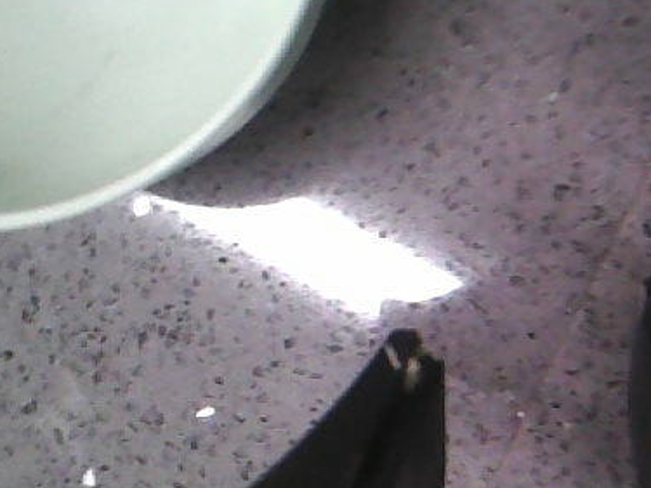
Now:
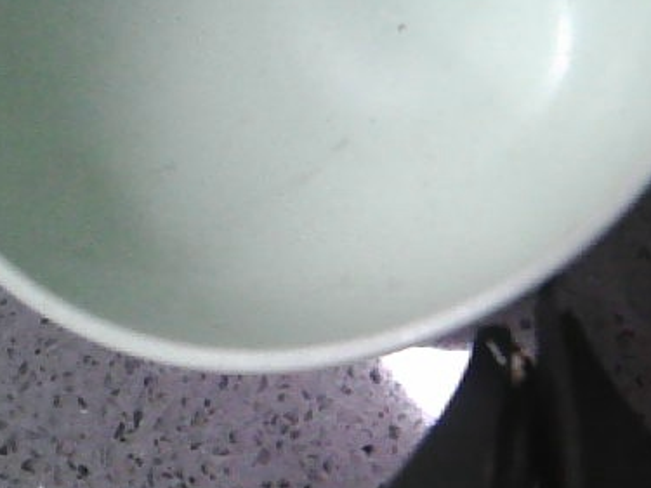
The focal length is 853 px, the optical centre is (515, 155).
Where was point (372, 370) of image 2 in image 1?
[204, 203]
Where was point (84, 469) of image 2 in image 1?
[8, 353]
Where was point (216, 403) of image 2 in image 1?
[92, 269]
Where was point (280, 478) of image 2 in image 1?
[163, 303]
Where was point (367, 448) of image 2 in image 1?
[221, 260]
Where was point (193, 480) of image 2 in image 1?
[97, 329]
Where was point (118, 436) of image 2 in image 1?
[26, 320]
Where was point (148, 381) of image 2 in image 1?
[33, 272]
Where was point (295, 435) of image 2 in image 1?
[163, 269]
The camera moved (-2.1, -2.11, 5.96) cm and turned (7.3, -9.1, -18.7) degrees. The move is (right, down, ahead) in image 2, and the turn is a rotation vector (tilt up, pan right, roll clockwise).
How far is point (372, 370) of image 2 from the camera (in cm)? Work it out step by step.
In image 1: (204, 203)
Lens distortion: small
Without the rotation = (204, 203) rotated by (-7.3, 9.1, 18.7) degrees = (330, 229)
Disparity in y = 229 - 370 = -141 px
Pixels from centre = 229 - 155 = 74 px
Depth = (focal length · move down - pixels from centre · move ahead) / disparity = (853 · (-2.11) - 74 · 5.96) / (-141) = (-1799.83 - 441.04) / (-141) = -2240.87 / (-141) = 15.9 cm
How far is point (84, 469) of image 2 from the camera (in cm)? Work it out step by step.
In image 1: (8, 353)
Lens distortion: small
Without the rotation = (8, 353) rotated by (-7.3, 9.1, 18.7) degrees = (115, 303)
Disparity in y = 303 - 469 = -166 px
Pixels from centre = 303 - 155 = 148 px
Depth = (focal length · move down - pixels from centre · move ahead) / disparity = (853 · (-2.11) - 148 · 5.96) / (-166) = (-1799.83 - 882.08) / (-166) = -2681.91 / (-166) = 16.2 cm
